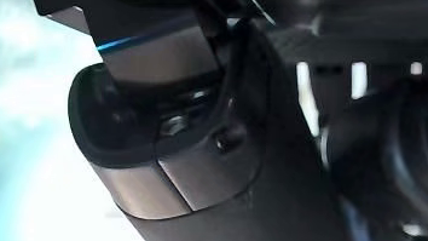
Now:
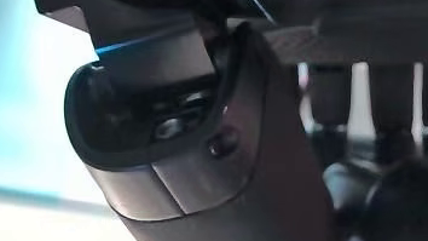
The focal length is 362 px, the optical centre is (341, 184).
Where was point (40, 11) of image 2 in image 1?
on the gripper
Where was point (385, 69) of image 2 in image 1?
on the gripper
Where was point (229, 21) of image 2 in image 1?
on the gripper
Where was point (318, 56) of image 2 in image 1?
on the gripper
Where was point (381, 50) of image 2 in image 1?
on the gripper
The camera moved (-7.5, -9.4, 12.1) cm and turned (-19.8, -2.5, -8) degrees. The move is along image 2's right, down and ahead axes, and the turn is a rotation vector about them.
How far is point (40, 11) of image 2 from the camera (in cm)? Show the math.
In image 1: it moves with the camera, so can't triangulate
Estimated depth ≈ 5.7 cm
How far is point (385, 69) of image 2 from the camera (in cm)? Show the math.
In image 1: it moves with the camera, so can't triangulate
Estimated depth ≈ 11.6 cm
